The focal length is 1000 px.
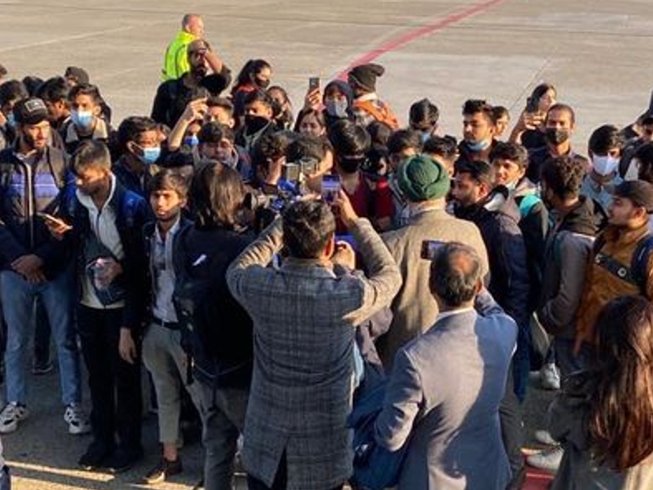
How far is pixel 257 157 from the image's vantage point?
590cm

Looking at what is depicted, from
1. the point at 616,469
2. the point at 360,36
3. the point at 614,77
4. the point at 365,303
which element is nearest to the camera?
the point at 616,469

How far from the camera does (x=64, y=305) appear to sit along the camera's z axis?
6.22 m

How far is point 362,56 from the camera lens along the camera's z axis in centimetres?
2144

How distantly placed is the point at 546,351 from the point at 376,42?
17.8m

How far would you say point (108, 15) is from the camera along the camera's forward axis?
27729 mm

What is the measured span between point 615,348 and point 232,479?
237 cm

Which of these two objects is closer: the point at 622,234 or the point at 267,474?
the point at 267,474

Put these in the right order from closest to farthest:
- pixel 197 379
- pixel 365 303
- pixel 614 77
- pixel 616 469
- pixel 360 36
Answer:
pixel 616 469 → pixel 365 303 → pixel 197 379 → pixel 614 77 → pixel 360 36

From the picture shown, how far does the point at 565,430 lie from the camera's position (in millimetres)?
3422

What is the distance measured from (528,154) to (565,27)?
20404 millimetres

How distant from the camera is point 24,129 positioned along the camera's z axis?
19.7 feet

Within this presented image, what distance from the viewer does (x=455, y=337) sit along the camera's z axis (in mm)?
3765

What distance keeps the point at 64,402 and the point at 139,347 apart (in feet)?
3.34

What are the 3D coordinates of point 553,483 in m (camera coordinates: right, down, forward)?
(0.84, 0.88, 3.69)

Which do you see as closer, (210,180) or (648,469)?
(648,469)

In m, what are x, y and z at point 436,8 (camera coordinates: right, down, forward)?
(3.39, -7.31, 30.82)

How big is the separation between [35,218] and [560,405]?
374cm

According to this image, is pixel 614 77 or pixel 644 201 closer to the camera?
pixel 644 201

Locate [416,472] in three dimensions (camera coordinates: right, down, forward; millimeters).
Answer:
(356, 899, 3939)

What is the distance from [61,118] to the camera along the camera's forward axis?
7.86 m

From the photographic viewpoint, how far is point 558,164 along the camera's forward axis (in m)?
5.51

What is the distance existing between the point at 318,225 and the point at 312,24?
75.5 feet
